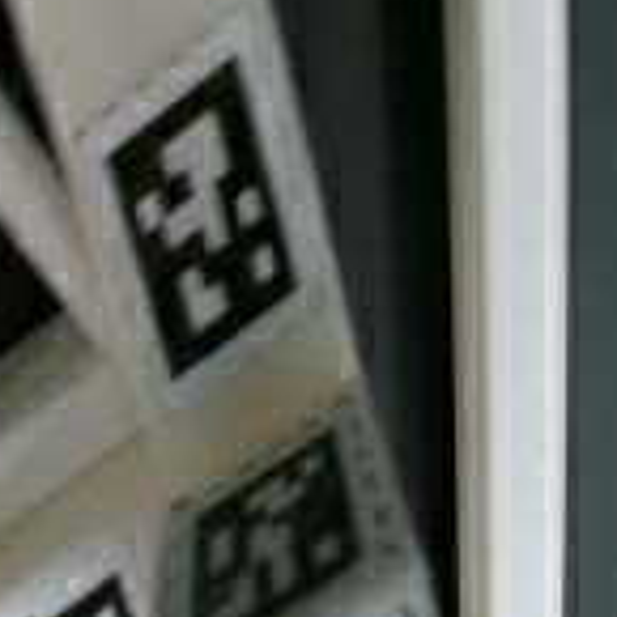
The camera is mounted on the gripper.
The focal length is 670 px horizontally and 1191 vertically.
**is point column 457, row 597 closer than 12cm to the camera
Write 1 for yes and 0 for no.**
0

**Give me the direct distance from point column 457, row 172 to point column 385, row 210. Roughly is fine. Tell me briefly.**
~2cm

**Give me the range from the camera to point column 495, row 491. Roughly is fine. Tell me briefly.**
18cm from the camera.

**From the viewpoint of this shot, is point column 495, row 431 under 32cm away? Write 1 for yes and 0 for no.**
1

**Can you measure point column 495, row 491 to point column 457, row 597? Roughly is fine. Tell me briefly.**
Approximately 5cm.

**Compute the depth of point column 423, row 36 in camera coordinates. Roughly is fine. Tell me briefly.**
19cm, roughly.

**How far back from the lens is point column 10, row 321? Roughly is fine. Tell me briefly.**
Around 19cm.

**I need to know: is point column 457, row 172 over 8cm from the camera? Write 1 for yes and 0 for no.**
1

